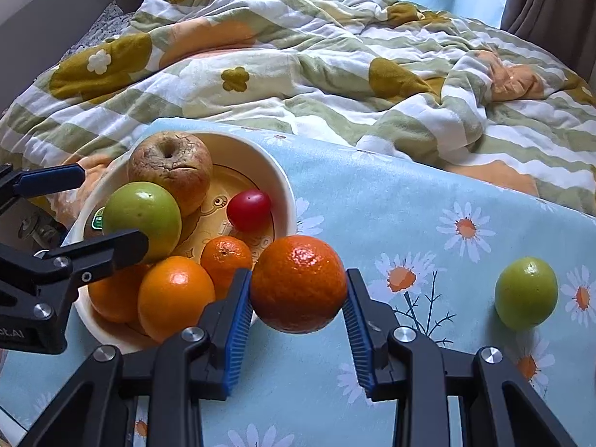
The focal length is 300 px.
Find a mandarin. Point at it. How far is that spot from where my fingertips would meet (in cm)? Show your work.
Where the fingertips would meet: at (297, 285), depth: about 12.9 cm
Mandarin: at (298, 283), depth: about 9.5 cm
Ahead = object depth - fingertip depth = 9.5 - 12.9 = -3.4 cm
Right of the fingertips: about 0.0 cm
Down from the fingertips: about -1.0 cm
Distance = sqrt(ahead^2 + right^2 + down^2) = sqrt((-3.4)^2 + 0.0^2 + (-1.0)^2) = 3.5 cm
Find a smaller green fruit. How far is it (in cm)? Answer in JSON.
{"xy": [526, 293], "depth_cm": 14.5}
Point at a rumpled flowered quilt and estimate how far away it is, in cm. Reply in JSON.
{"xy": [319, 75], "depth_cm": 61.0}
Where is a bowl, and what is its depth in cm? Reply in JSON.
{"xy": [280, 172], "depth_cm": 22.2}
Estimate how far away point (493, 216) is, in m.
0.223
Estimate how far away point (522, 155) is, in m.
0.468
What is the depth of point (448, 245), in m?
0.215
